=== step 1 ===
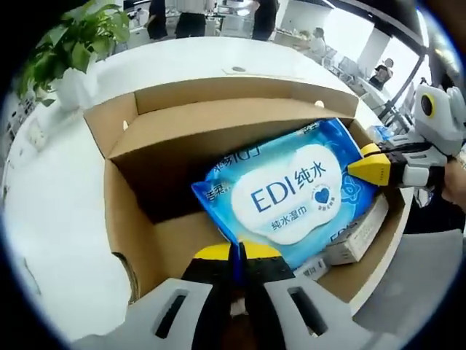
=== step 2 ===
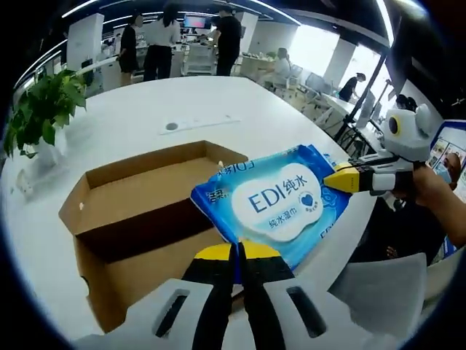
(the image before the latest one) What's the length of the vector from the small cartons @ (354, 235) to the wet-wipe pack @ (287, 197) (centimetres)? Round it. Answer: Roughly 8cm
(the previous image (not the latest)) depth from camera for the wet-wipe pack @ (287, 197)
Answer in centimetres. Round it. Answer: Roughly 12cm
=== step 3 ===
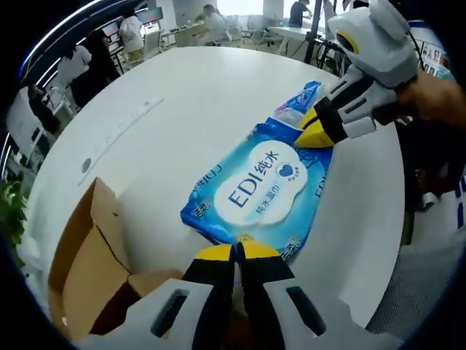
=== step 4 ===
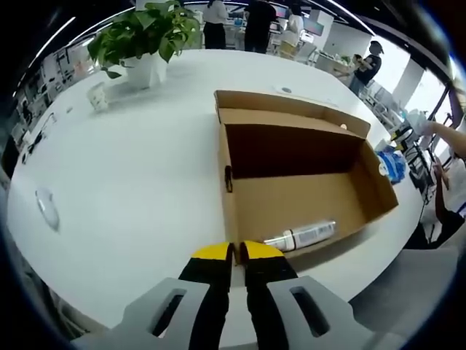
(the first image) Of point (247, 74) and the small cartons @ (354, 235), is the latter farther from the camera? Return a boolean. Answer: False
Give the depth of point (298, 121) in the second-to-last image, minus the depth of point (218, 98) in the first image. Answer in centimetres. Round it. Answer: -5cm
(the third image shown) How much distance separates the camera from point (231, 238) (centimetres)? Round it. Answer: Roughly 12cm
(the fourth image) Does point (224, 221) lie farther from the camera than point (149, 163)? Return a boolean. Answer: False
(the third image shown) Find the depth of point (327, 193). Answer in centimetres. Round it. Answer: Roughly 18cm
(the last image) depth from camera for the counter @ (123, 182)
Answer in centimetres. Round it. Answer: Roughly 21cm
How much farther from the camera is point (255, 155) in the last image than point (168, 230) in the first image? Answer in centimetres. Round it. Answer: 8cm
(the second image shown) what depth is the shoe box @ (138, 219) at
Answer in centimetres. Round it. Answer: Roughly 17cm
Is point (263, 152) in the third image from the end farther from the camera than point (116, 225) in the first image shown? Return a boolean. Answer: True
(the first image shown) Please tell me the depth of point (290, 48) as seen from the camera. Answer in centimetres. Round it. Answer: Roughly 80cm
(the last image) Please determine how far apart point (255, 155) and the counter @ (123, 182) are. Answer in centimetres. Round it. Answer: Roughly 23cm
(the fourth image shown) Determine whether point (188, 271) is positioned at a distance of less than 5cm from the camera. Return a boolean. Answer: False
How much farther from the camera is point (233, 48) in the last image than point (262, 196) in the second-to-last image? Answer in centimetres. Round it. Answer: 205cm
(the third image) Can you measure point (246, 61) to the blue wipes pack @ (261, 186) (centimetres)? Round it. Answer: Roughly 46cm
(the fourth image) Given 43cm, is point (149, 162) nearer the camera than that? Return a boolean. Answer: True
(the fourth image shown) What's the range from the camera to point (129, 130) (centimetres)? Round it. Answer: Roughly 27cm
